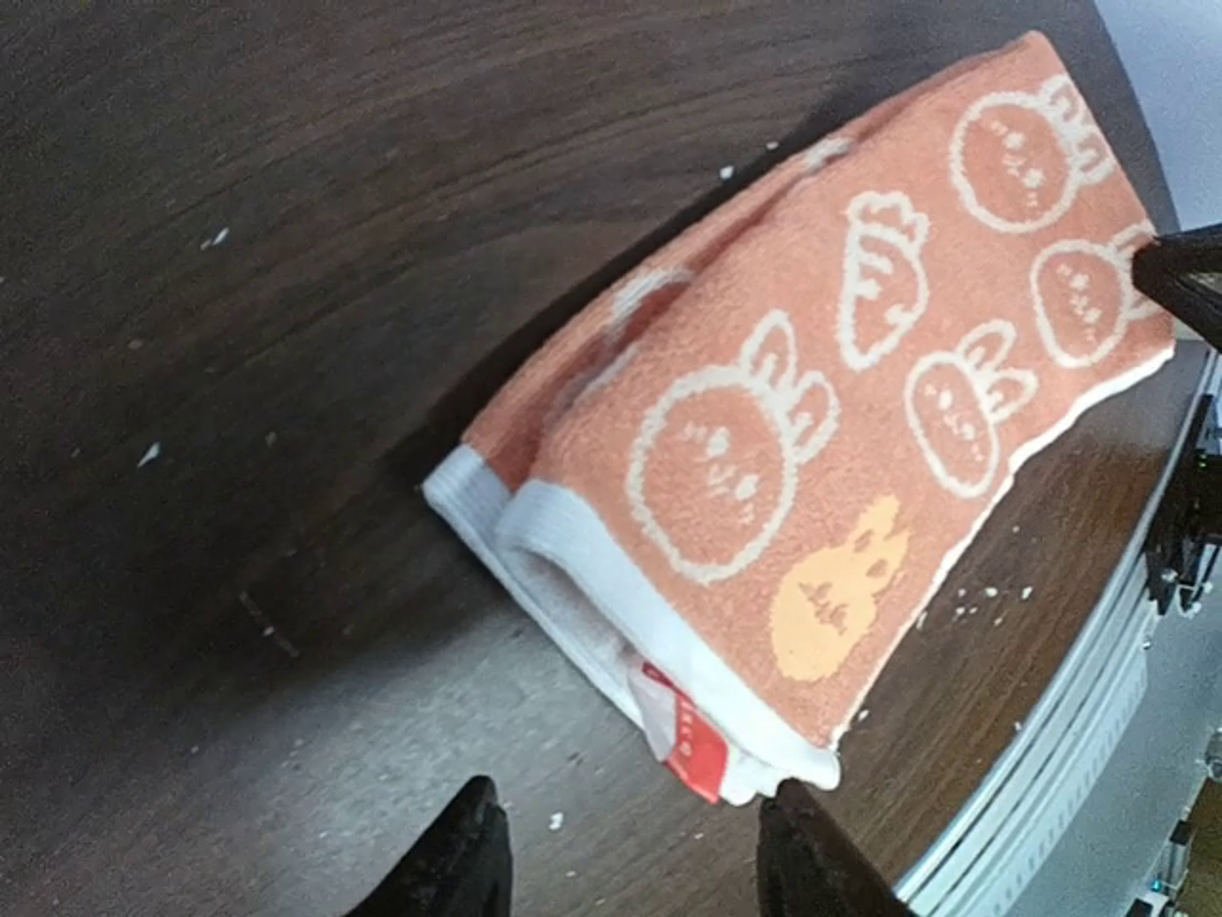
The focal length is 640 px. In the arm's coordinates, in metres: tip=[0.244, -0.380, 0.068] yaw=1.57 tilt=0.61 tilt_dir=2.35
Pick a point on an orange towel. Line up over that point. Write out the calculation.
Orange towel: pixel (728, 486)
Where the gripper would land: (522, 696)
Error right in the picture ≈ 0.044 m
Error up in the picture ≈ 0.051 m
Picture right, in the arm's axes = (cos(yaw), sin(yaw)) = (cos(1.57), sin(1.57)) = (0.001, 1.000)
Picture up, in the arm's axes = (-sin(yaw), cos(yaw)) = (-1.000, 0.001)
Move = error right · picture right + error up · picture up = 0.044 · (0.001, 1.000) + 0.051 · (-1.000, 0.001) = (-0.051, 0.044) m
Goal = tip + move = (0.244, -0.380) + (-0.051, 0.044) = (0.193, -0.336) m
Length of the move = √((-0.051)² + 0.044²) = 0.067 m
Lined up to begin with (within 0.02 m)? 0.067 ≥ 0.02, so no
